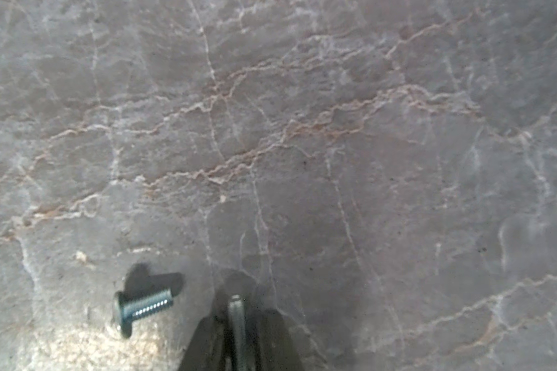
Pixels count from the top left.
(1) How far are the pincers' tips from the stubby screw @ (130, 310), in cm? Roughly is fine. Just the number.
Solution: 3
